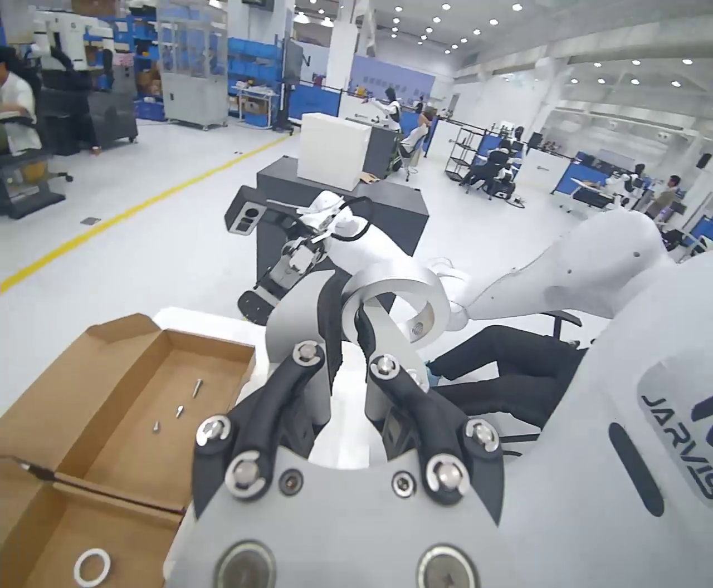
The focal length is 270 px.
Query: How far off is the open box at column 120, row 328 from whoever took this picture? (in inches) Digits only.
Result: 24.2
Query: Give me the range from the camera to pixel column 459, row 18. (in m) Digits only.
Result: 5.520
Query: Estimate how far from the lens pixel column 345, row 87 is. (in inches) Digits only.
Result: 239.8
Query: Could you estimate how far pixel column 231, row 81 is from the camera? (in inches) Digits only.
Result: 210.8
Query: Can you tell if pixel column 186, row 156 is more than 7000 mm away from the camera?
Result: Nope
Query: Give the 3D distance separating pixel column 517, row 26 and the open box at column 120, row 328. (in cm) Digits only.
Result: 858.6
